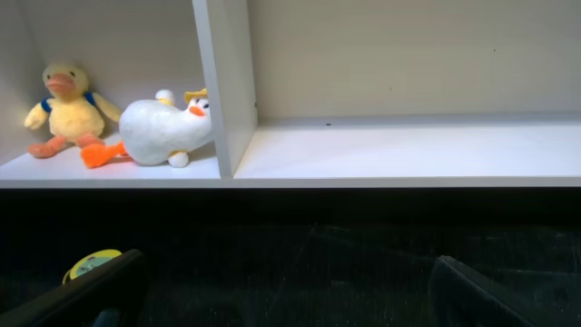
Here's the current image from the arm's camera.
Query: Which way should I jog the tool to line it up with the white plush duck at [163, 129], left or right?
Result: left
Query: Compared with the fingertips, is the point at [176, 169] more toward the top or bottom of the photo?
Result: top
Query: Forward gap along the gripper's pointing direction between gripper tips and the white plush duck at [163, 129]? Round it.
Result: approximately 0.24m
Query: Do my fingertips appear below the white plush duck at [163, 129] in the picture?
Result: yes
